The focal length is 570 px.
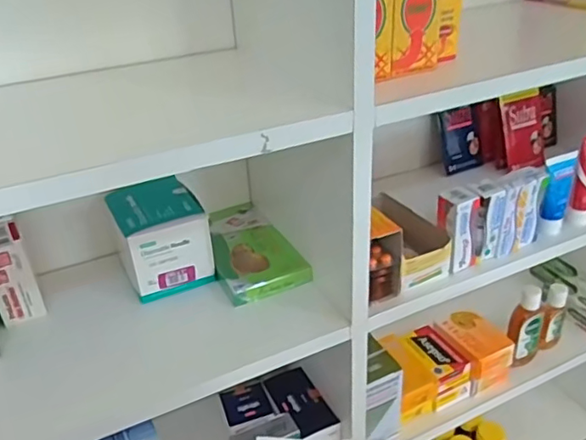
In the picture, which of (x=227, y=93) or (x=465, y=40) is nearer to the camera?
(x=227, y=93)

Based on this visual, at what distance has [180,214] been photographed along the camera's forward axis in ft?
1.916

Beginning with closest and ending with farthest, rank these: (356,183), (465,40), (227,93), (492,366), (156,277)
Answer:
(356,183), (156,277), (227,93), (492,366), (465,40)

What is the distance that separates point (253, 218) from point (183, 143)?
0.126 metres

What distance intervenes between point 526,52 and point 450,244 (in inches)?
15.46

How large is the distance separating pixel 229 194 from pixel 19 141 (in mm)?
254

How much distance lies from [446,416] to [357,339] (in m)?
0.265

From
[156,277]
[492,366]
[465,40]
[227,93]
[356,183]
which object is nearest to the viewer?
[356,183]

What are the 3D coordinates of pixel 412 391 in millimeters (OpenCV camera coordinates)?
(149, 213, 708)

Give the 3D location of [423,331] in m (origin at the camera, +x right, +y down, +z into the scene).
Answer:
(0.178, 0.152, 0.775)

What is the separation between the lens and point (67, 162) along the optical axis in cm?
63.7

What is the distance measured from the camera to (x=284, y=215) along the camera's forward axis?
0.661m

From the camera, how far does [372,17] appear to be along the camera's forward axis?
41.7cm

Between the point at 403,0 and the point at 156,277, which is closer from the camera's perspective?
the point at 403,0

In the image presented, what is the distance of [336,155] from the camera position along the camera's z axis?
0.481m

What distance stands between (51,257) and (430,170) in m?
0.532

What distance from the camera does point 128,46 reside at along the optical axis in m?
0.626

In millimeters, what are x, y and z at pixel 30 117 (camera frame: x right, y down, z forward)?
(-282, -110, 612)

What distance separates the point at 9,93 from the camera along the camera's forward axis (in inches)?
23.47

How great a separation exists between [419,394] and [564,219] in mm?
274

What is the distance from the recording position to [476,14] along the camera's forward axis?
0.873m

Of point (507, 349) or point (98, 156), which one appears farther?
point (507, 349)

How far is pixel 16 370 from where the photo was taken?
1.874 ft
